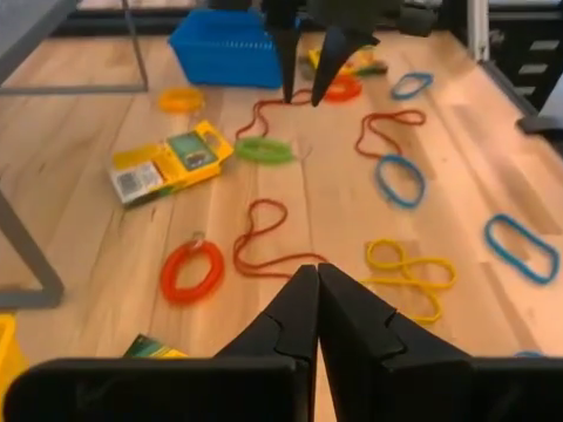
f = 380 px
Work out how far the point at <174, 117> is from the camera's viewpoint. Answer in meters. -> 0.451 meters
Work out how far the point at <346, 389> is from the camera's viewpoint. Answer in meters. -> 0.075 meters
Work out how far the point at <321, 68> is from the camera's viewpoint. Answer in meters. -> 0.337 meters
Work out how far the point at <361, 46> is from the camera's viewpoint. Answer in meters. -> 0.313 meters
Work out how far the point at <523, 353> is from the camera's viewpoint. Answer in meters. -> 0.248 meters
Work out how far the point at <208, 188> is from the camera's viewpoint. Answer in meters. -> 0.365 meters
